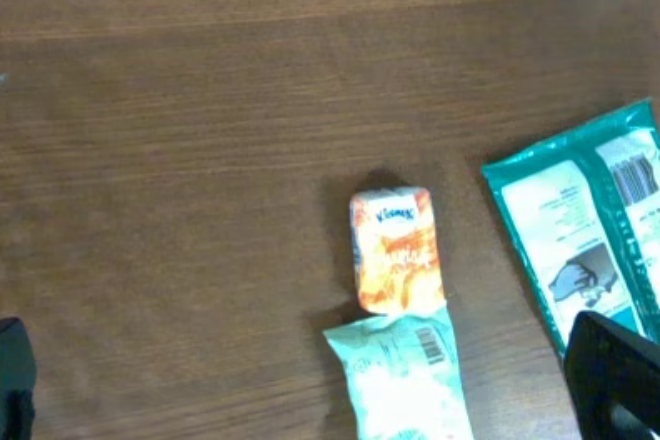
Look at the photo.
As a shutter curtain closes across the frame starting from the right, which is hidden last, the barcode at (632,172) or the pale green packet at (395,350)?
the pale green packet
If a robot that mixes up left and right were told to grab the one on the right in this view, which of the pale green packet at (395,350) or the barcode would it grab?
the pale green packet
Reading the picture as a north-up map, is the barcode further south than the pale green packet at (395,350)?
no
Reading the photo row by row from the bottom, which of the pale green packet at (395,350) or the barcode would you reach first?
the pale green packet
